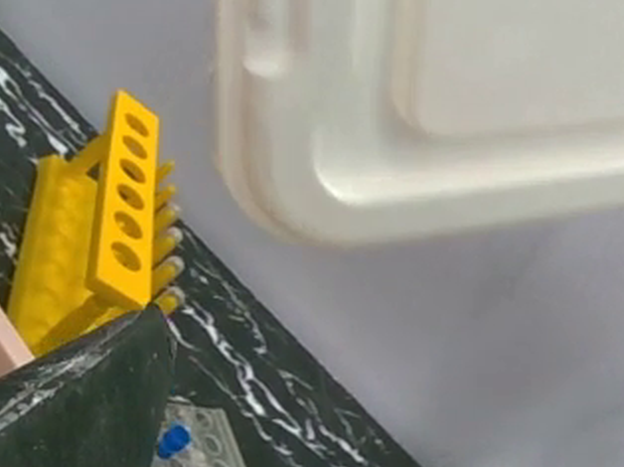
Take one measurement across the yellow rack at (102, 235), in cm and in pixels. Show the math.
Real span ≈ 10.3 cm
Opposite edges: (24, 230), (176, 211)
Span in pixels = √((176 - 24)² + (230 - 211)²) = 153 px
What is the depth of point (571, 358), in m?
0.869
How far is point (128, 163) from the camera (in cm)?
59.0
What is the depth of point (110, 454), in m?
0.123
